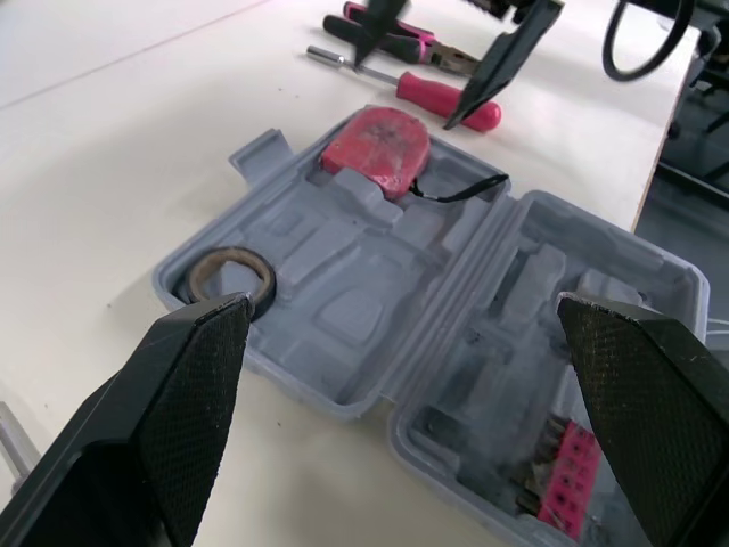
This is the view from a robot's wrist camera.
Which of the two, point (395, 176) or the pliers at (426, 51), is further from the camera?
The pliers at (426, 51)
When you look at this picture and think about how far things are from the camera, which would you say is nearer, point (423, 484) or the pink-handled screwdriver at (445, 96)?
Point (423, 484)
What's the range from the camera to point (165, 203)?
264 mm
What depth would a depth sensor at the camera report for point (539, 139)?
371 mm
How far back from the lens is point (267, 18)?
430 mm
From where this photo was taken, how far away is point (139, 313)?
217 mm
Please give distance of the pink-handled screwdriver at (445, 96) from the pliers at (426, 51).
81 mm
